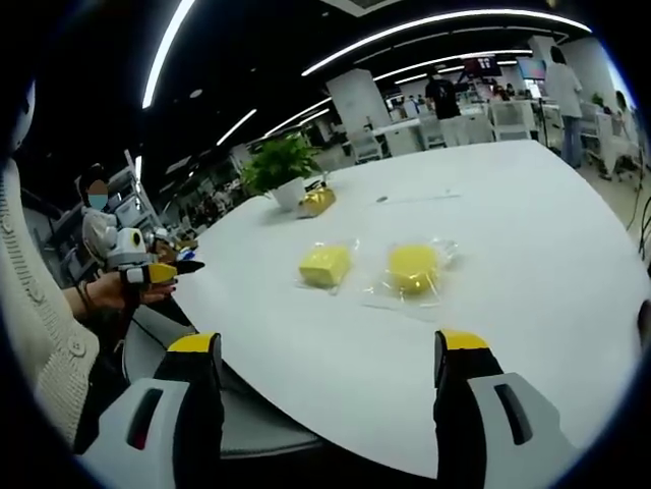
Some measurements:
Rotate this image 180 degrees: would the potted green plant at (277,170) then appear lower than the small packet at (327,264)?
yes
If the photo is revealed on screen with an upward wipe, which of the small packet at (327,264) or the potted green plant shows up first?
the small packet
